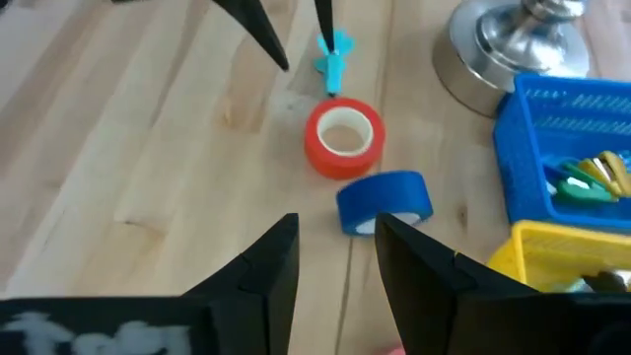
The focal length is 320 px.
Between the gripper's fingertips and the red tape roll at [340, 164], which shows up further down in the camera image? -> the gripper's fingertips
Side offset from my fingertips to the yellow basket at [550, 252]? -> right by 5.8 inches
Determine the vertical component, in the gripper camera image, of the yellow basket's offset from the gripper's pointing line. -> down by 2.6 inches
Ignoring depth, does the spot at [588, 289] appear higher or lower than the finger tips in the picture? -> lower
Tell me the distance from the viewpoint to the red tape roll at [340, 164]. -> 9.3 inches
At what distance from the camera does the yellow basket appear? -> 8.4 inches
